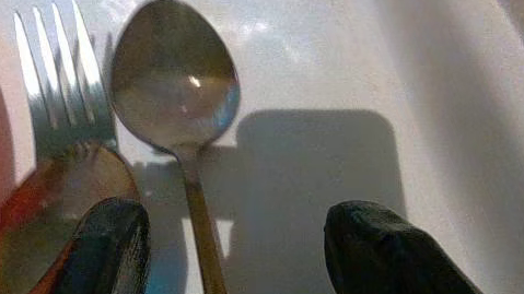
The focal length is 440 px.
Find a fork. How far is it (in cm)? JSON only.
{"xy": [70, 110], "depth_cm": 13.2}
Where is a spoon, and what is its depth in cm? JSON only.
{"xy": [175, 89], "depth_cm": 13.2}
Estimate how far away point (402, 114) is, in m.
0.131
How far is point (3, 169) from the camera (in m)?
0.127
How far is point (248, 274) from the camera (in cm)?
11.3
